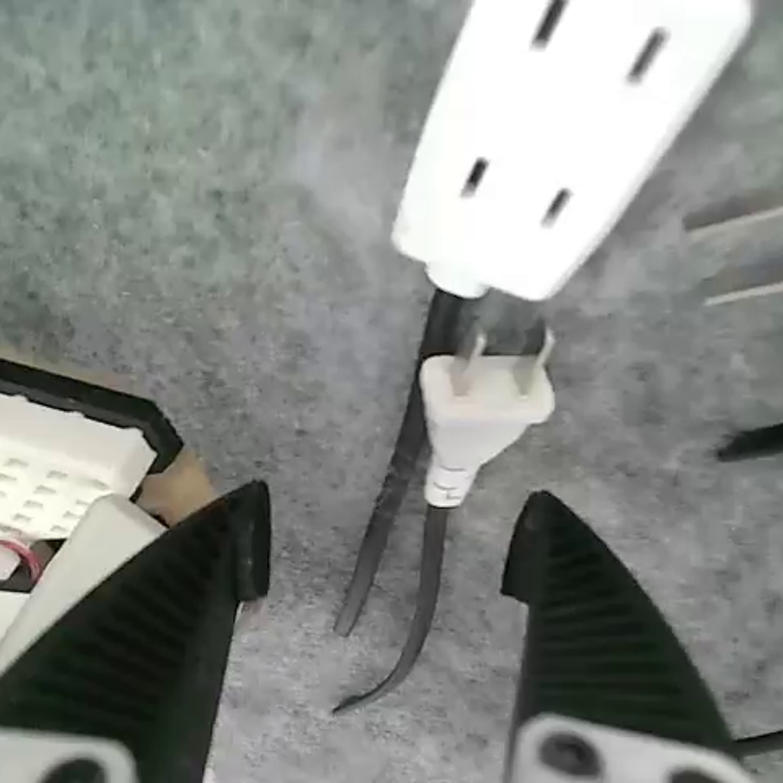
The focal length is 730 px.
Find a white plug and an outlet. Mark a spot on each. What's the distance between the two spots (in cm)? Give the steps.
White plug: pixel (485, 400), depth ≈ 14.5 cm
Outlet: pixel (565, 97), depth ≈ 10.1 cm
Gap across the image ≈ 4.2 cm
Depth gap = 14.5 − 10.1 = 4.4 cm
Total distance = √(gap across the image² + depth gap²) = √(4.2² + 4.4²) = 6.1 cm
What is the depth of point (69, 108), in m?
0.140
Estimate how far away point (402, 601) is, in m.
0.205
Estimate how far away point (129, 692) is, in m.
0.085
